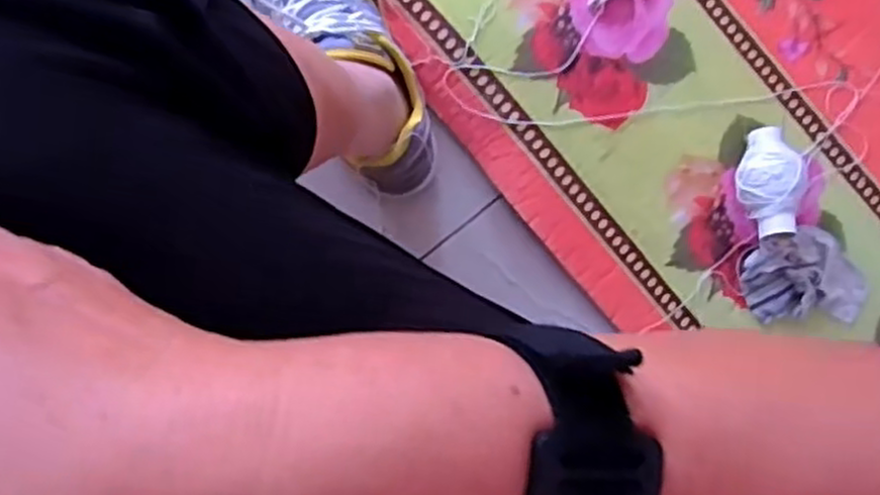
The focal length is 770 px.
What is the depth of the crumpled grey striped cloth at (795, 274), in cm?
75.0
